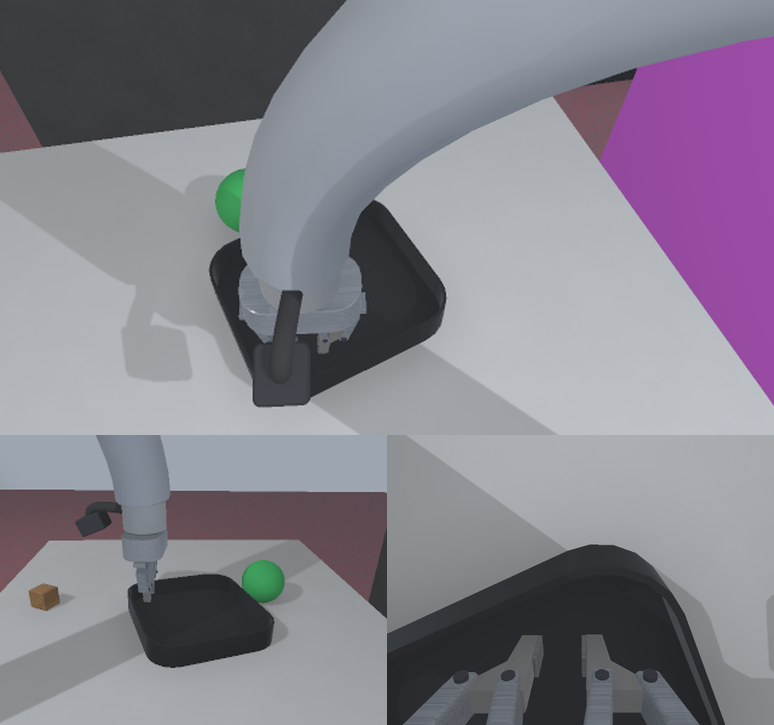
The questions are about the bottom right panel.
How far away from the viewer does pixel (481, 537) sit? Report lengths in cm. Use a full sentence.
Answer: The distance between the lens and pixel (481, 537) is 12.0 cm.
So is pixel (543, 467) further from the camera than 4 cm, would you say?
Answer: yep
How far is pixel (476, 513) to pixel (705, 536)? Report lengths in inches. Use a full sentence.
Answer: The Euclidean distance from pixel (476, 513) to pixel (705, 536) measures 4.0 in.
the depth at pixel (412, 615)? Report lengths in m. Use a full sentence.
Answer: From where the picture was taken, pixel (412, 615) is about 0.136 m away.
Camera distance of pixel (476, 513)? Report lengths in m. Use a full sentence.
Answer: Along the camera's viewing axis, pixel (476, 513) is 0.116 m out.
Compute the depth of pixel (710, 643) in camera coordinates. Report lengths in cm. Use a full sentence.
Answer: Pixel (710, 643) sits 14.4 cm from the camera.
